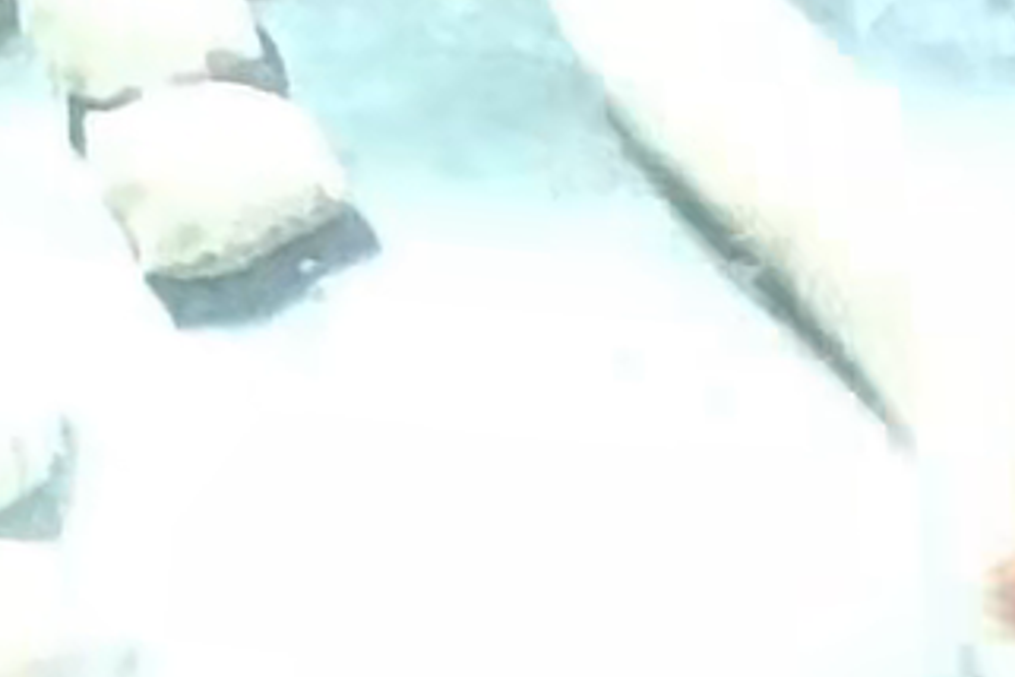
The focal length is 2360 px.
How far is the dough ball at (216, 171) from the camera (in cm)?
59.9
